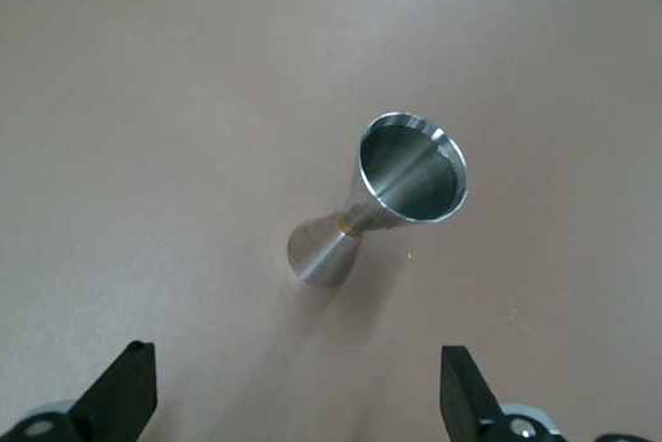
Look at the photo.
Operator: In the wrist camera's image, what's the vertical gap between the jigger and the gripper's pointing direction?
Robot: 5.3cm up
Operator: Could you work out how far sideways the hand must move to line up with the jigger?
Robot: 4.4cm to the right
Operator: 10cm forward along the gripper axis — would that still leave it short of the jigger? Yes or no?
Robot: no
